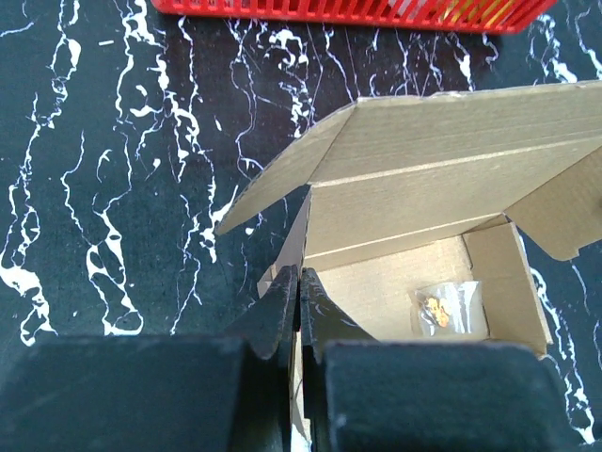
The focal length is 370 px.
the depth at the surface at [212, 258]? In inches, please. ~10.8 inches
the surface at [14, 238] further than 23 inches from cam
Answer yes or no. no
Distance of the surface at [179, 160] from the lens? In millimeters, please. ~291 millimeters
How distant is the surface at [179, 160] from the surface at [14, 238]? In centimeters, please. ~12.5 centimeters
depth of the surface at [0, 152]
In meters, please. ~0.266 meters
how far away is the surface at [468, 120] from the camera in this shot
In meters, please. ~0.121 meters
